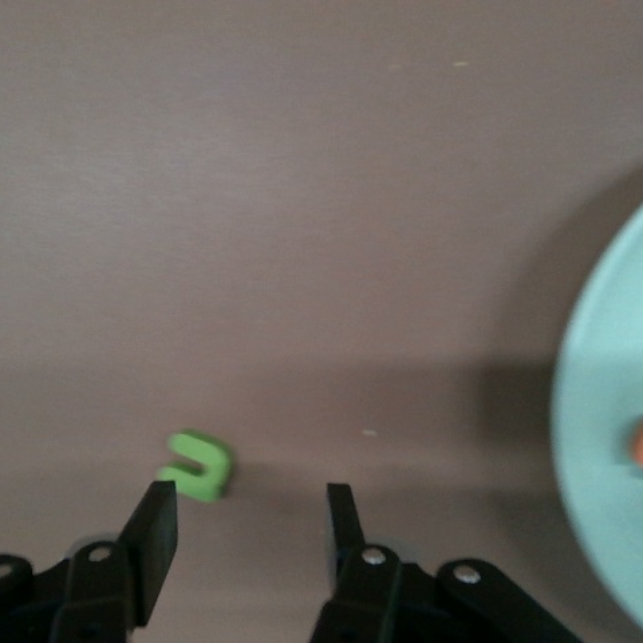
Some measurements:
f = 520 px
[INFO] shift to point the jaws at the green plate at [636, 354]: 13.5 cm to the right; 4.6 cm up.
[INFO] the green plate at [636, 354] offset from the jaw tips along pointing direction: 2.3 cm.
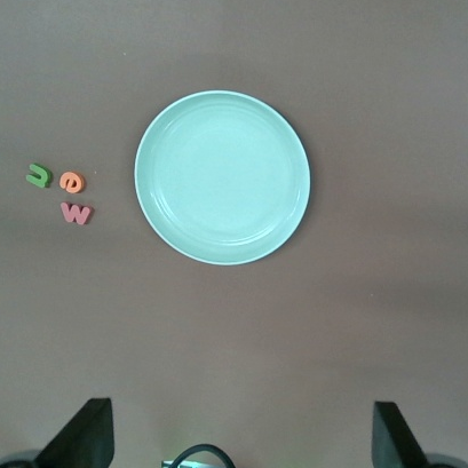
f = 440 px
[INFO] shift to point the jaws at the blue plate at [221, 173]: 5.0 cm to the left; 10.8 cm up.
[INFO] the blue plate at [221, 173] offset from the jaw tips along pointing direction: 36.9 cm.
